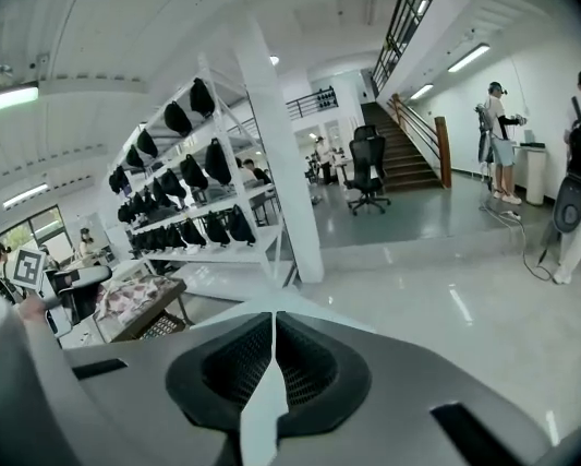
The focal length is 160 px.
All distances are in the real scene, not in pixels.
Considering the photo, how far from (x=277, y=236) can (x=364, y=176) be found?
141.8cm

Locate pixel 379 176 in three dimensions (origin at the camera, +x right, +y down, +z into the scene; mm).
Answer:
(1159, -724, 1948)

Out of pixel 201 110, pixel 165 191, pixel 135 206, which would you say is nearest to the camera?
pixel 201 110

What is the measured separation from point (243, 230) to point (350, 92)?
303.7cm

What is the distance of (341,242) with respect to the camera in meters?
1.65

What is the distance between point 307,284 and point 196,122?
202.0 cm

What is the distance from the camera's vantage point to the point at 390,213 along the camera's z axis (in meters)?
1.98

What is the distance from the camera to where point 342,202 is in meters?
2.95

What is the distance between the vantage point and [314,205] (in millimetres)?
3282

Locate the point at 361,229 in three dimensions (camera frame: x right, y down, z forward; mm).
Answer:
(801, -36, 1805)

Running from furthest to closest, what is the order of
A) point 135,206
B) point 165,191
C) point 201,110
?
point 135,206 → point 165,191 → point 201,110

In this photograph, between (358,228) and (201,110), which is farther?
(358,228)

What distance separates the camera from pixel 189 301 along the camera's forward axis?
5.501 ft

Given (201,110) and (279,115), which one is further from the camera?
(279,115)

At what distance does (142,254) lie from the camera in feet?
5.79

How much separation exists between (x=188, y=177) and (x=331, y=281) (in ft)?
4.91

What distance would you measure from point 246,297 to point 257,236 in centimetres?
69.2

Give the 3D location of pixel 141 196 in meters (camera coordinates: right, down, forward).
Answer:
(-1.480, -0.360, 1.262)

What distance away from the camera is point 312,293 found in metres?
1.50

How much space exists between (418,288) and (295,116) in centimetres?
642.3

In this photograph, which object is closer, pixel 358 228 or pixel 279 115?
pixel 279 115

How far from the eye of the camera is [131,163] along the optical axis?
1.04m

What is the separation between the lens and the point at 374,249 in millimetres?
1472
